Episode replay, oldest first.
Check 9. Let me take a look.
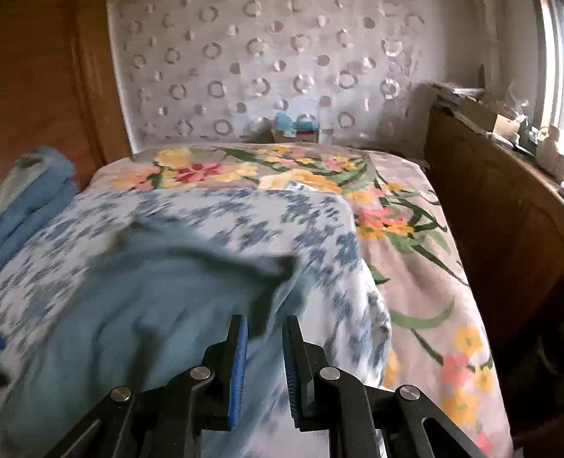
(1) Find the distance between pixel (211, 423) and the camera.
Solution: 61 mm
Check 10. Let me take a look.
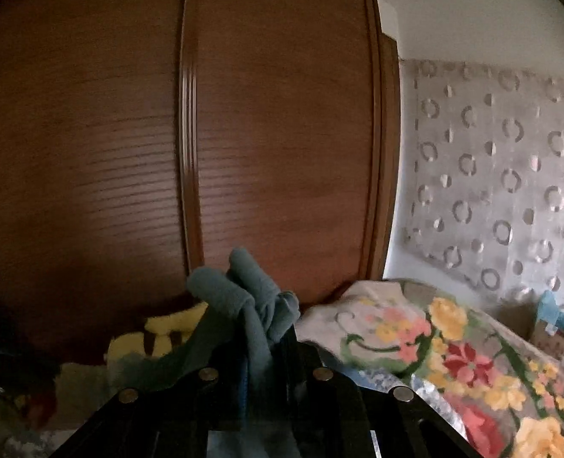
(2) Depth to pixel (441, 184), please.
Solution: 1663 mm
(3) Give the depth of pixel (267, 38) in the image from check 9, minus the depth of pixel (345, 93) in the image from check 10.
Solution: 739 mm
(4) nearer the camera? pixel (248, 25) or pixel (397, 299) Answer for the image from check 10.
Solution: pixel (248, 25)
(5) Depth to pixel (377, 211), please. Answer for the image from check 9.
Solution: 838 mm
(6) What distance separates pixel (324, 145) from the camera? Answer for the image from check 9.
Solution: 1489 mm
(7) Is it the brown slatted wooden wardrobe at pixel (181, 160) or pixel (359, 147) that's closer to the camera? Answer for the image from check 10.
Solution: the brown slatted wooden wardrobe at pixel (181, 160)
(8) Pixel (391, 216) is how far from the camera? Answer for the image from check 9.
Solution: 814 mm
